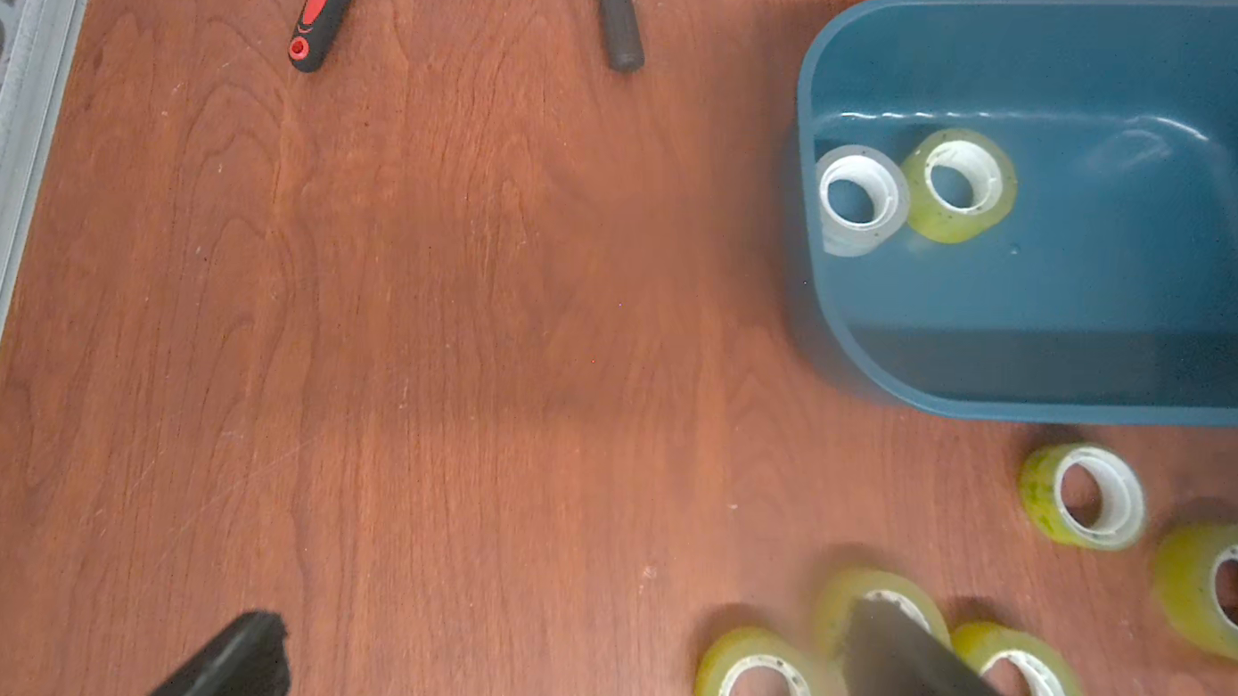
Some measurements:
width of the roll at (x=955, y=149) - 5 cm
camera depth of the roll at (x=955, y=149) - 28 cm
